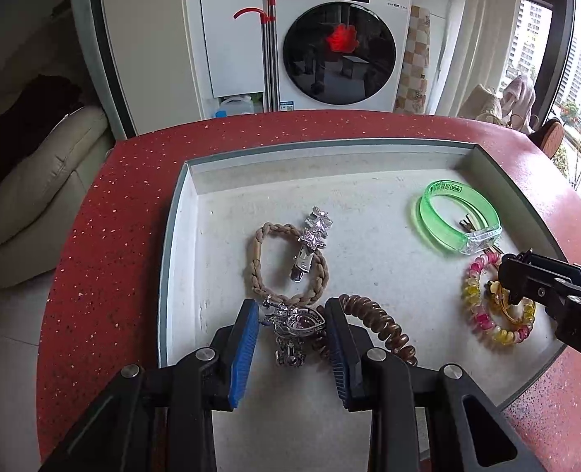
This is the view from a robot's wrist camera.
Is the spot at (125, 310) in front of the spot at (368, 155), as seen from the camera? yes
Measure how far the spot at (368, 155) and the spot at (488, 205) are from each other. 11.8 cm
Looking at this photo, what's the depth of the spot at (227, 371)? 7.3 cm
please estimate depth for the spot at (488, 205) 17.2 cm
In this picture, how far from the camera is the spot at (174, 328)? 11.3 cm
The spot at (281, 259) vs the spot at (309, 344): is the first one nearer the camera? no
